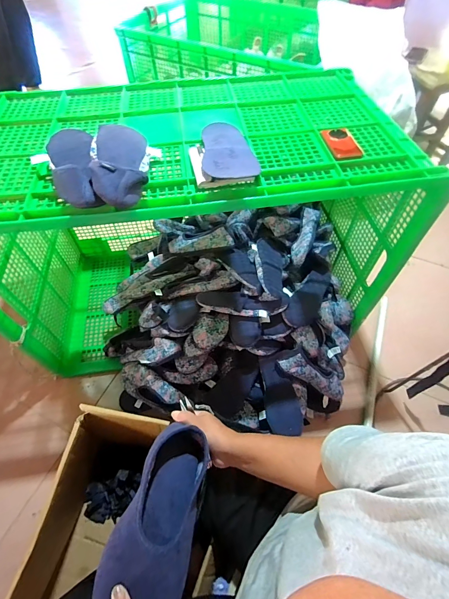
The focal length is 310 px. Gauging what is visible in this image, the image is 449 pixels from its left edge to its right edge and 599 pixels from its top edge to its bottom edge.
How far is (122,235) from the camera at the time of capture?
1.276 m

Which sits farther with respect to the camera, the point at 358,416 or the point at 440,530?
the point at 358,416

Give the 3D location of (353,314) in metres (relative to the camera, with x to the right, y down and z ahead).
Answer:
(0.427, 0.049, 1.019)

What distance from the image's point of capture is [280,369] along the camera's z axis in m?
0.903

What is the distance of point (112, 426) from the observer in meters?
0.808

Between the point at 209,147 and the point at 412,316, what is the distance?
1370mm

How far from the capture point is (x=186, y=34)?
187.6 cm

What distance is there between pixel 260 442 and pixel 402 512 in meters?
0.280

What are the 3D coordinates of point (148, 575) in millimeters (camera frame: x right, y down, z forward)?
(-89, 322, 362)

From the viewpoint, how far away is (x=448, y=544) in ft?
0.664

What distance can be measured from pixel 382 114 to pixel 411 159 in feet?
0.610

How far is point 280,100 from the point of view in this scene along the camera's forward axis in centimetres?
81.4

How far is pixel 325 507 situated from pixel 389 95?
1360mm

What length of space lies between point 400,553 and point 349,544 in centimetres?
5.0

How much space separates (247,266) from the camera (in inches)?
38.37

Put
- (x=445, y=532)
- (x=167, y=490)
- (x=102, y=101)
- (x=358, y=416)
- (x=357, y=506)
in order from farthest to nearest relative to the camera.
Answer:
1. (x=358, y=416)
2. (x=102, y=101)
3. (x=167, y=490)
4. (x=357, y=506)
5. (x=445, y=532)

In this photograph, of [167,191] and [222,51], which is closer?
[167,191]

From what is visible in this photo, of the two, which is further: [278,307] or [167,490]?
[278,307]

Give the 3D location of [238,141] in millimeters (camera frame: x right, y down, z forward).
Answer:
(30, -343, 673)

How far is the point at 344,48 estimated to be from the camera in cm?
114.4

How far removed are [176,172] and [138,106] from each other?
0.990 feet

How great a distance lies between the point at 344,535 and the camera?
0.275 metres

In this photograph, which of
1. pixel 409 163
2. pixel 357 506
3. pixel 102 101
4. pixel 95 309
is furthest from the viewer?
pixel 95 309
